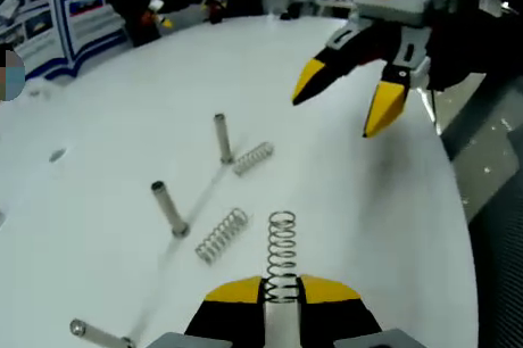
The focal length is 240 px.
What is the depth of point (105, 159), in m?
0.280
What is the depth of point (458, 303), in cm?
12.7
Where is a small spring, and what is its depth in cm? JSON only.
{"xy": [263, 151], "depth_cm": 26.5}
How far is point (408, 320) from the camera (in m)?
0.128
